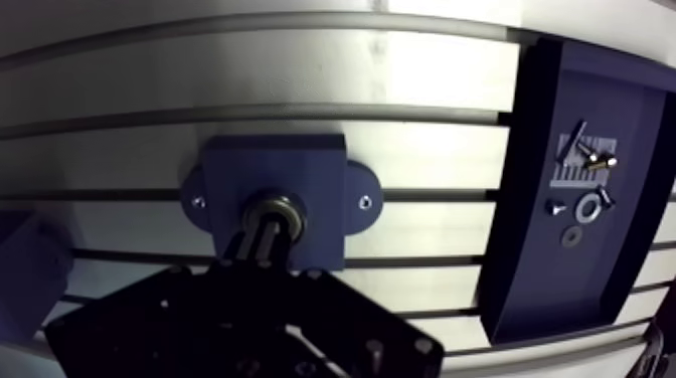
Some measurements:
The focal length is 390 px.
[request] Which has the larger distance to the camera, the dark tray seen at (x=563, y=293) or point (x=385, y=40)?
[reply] It's the dark tray seen at (x=563, y=293).
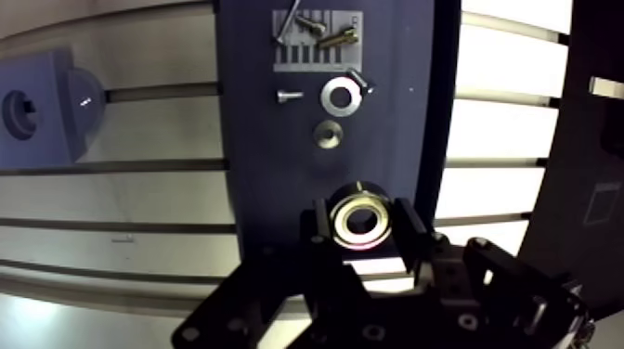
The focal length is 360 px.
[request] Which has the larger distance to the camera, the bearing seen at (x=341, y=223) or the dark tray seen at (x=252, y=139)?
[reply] It's the dark tray.
